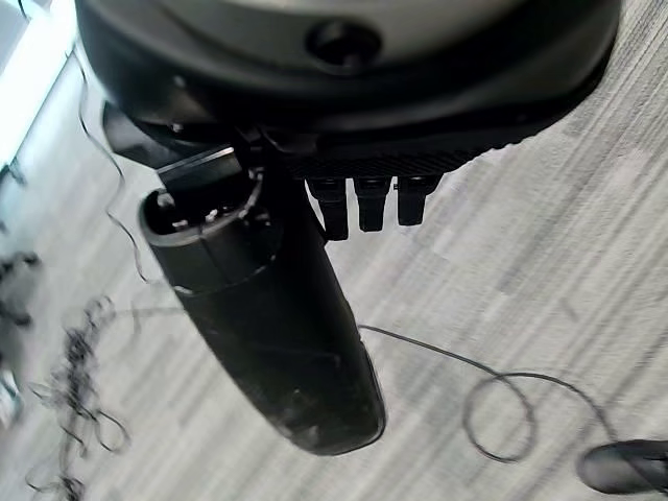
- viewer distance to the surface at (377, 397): 4.4 in
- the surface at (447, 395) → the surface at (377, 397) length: 24.4 in
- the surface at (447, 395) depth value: 25.3 in
